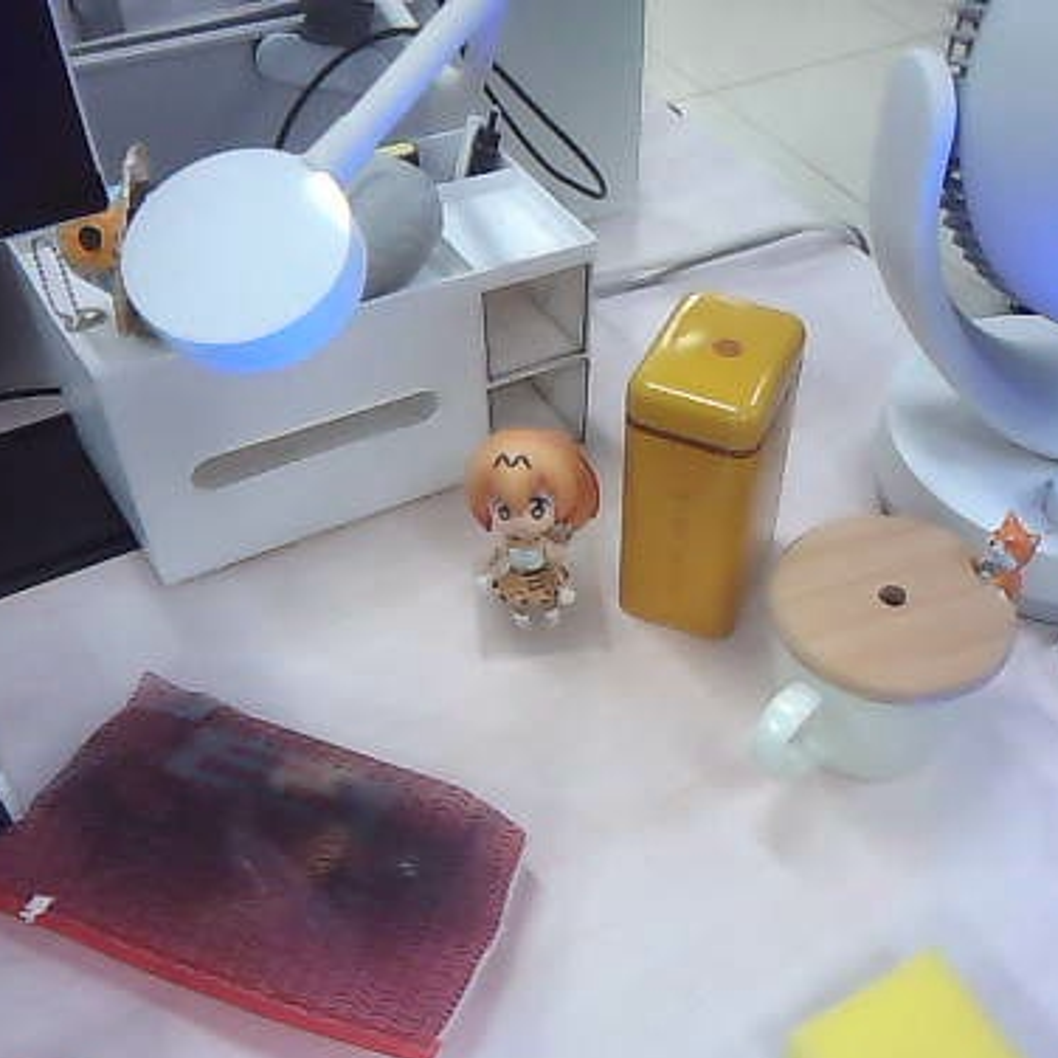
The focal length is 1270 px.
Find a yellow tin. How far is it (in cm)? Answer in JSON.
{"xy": [710, 395], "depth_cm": 52.4}
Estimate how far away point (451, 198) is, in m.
0.630
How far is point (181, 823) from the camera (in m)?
0.490
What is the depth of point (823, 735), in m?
0.541
